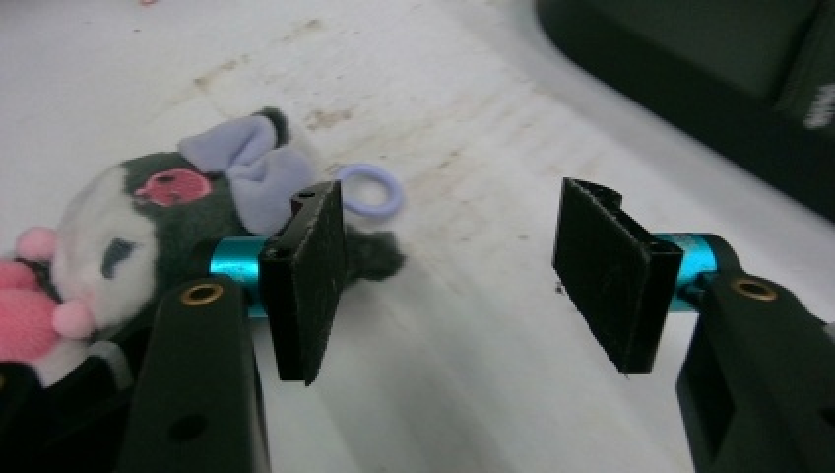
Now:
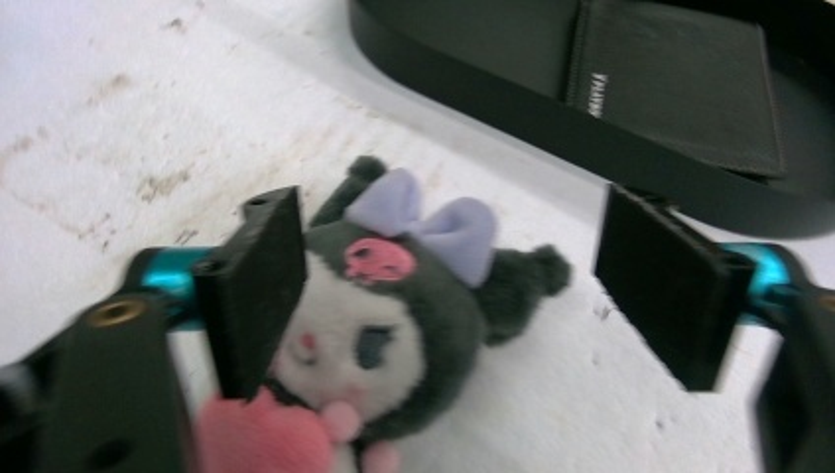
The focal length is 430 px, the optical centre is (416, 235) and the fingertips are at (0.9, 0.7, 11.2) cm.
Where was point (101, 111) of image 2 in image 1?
[293, 48]
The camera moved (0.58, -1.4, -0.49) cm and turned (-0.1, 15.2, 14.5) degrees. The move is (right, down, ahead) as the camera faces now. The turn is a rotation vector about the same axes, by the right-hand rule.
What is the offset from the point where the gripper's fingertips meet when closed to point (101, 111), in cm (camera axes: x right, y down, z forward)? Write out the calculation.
Match in image 1: (293, 48)
Lens distortion: small
Without the rotation = (293, 48) rotated by (0.1, -15.2, -14.5) degrees = (105, 79)
Parallax in y = 79 - 111 = -32 px
Pixels from centre = 79 - 235 = -156 px
Depth = (focal length * move down - pixels from centre * move ahead) / parallax = (430 * (-1.4) - (-156) * (-0.49)) / (-32) = (-602 - 76.44) / (-32) = -678.44 / (-32) = 21.2 cm
Right of the camera ~ -15.7 cm
Down from the camera ~ -6.2 cm
From the fingertips = (right, down, depth) - fingertips = (-15.7, -6.2, 21.2) - (0.9, 0.7, 11.2) = (-16.6, -6.9, 10.0) cm
Would the fingertips close on that exact spot? no
